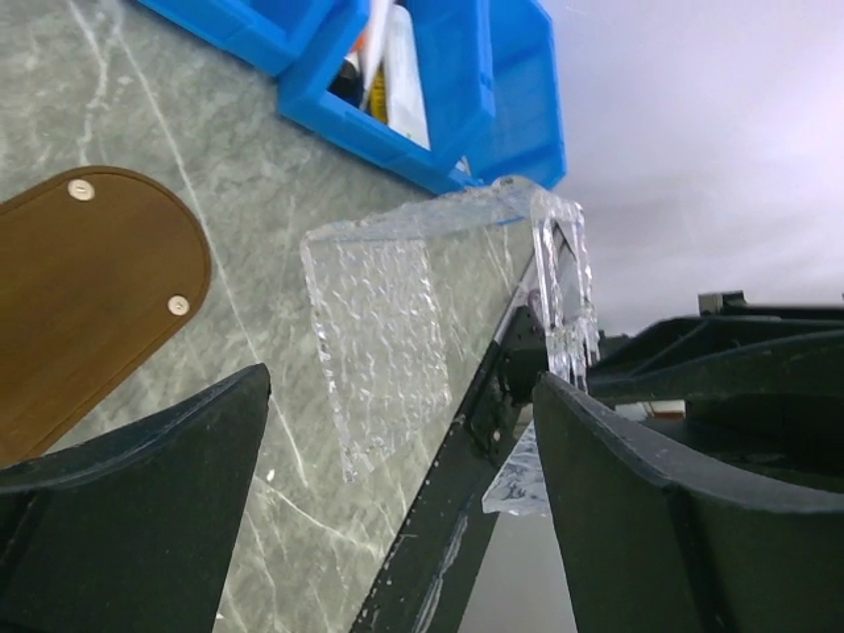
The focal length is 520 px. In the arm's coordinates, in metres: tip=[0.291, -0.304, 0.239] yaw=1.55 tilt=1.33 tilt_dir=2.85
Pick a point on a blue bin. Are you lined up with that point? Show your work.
Blue bin: at (268, 33)
Where the gripper would land if lowered straight down: (119, 430)
Gap right in the picture ≈ 0.022 m
Gap up in the picture ≈ 0.265 m
Picture right, in the arm's axes = (cos(yaw), sin(yaw)) = (cos(1.55), sin(1.55)) = (0.021, 1.000)
Picture up, in the arm's axes = (-sin(yaw), cos(yaw)) = (-1.000, 0.021)
Move = gap right × picture right + gap up × picture up = 0.022 × (0.021, 1.000) + 0.265 × (-1.000, 0.021) = (-0.265, 0.028) m
New position = tip + move = (0.291, -0.304) + (-0.265, 0.028) = (0.026, -0.276) m
Distance to move = √((-0.265)² + 0.028²) = 0.266 m
Lined up (within 0.02 m)? 0.266 ≥ 0.02, so no
